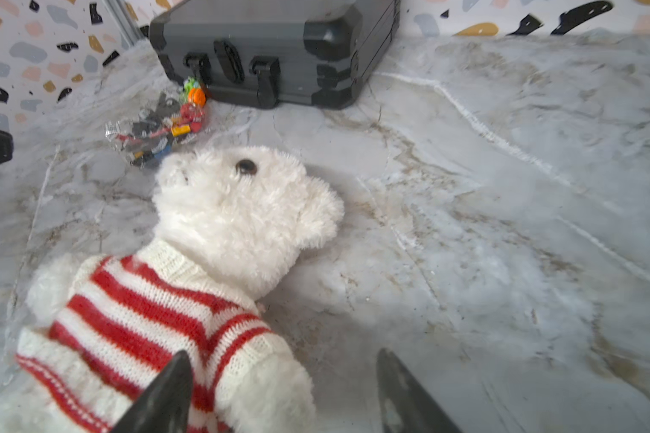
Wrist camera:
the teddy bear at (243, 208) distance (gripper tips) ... 0.109 meters
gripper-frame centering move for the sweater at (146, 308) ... 0.072 meters to the left, 0.031 meters down
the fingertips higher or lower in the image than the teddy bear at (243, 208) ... lower
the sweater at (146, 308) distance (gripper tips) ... 0.094 meters
